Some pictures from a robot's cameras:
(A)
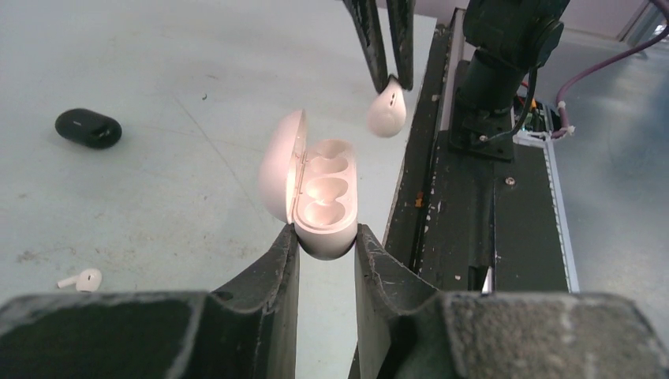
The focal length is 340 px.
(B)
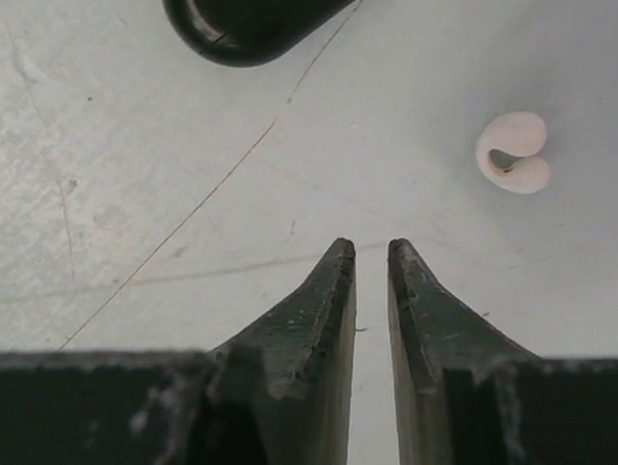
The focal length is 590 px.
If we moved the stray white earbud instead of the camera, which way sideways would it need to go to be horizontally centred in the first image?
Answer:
right
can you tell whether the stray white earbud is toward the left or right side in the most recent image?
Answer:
right
